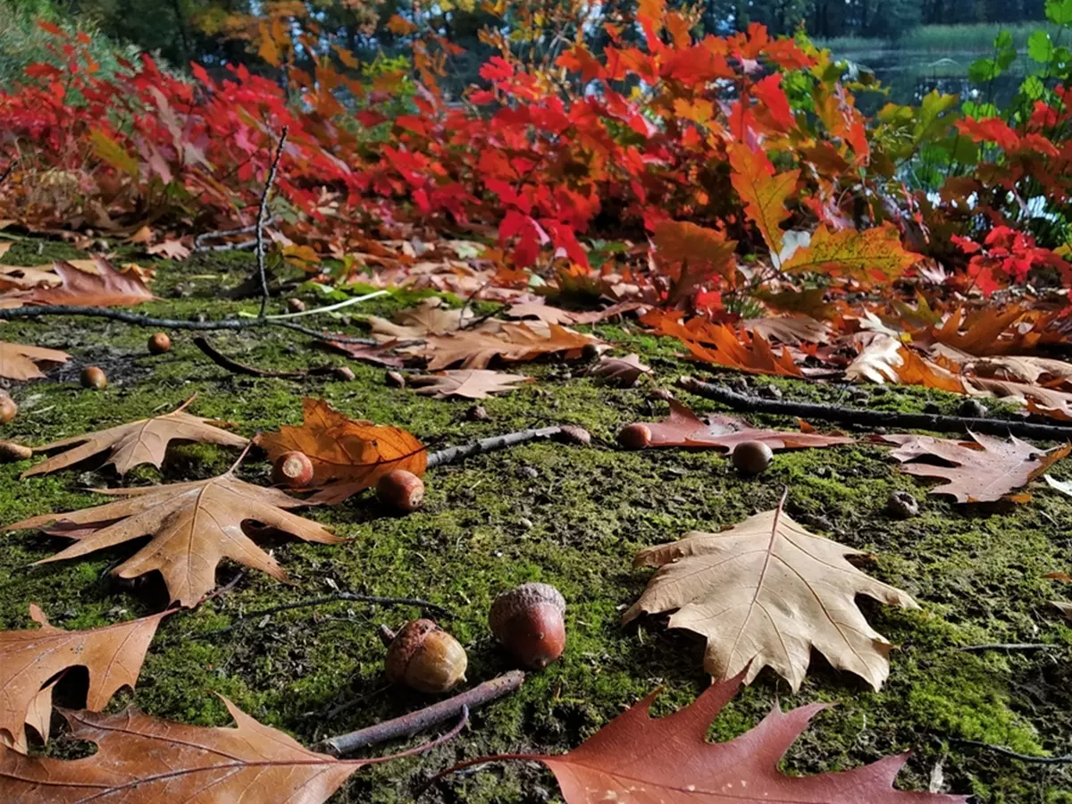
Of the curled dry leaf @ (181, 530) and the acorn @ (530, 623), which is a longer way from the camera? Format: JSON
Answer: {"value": "curled dry leaf"}
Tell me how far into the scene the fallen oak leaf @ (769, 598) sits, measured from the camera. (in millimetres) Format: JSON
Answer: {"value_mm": 309}
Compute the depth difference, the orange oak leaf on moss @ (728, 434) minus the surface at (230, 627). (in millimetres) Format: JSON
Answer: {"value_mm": 164}
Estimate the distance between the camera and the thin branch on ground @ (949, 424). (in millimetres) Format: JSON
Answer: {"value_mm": 480}
